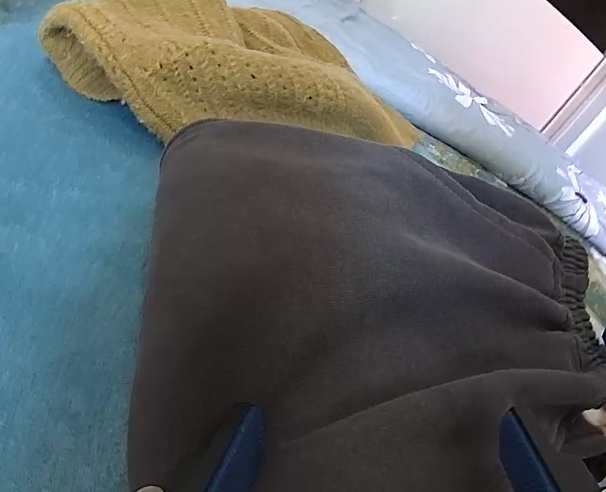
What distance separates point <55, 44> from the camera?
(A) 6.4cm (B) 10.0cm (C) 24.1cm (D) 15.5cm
(C)
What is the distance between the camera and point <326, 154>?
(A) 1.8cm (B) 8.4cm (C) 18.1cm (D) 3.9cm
(C)
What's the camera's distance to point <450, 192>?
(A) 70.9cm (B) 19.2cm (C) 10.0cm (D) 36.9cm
(B)
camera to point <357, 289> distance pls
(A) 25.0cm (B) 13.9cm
(B)
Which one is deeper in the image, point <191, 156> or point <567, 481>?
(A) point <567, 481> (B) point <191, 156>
(B)
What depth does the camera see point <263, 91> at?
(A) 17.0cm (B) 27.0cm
(B)
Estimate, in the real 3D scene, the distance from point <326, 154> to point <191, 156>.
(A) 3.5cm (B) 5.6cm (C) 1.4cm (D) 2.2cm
(B)
